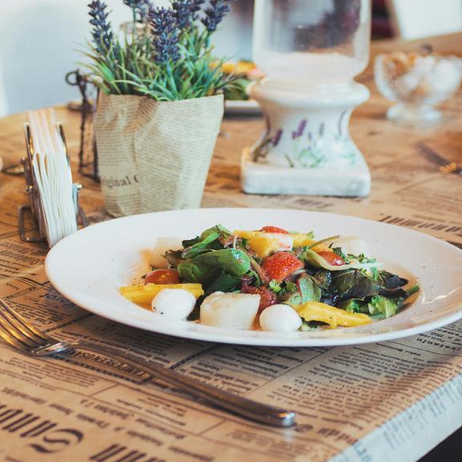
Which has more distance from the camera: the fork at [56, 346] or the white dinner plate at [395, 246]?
the white dinner plate
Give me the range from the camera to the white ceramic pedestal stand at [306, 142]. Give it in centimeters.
125.4 centimeters
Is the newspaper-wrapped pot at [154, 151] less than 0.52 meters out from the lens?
no
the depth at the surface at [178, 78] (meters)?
1.110 meters
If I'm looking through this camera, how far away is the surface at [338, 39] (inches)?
49.9 inches
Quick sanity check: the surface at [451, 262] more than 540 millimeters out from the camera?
yes
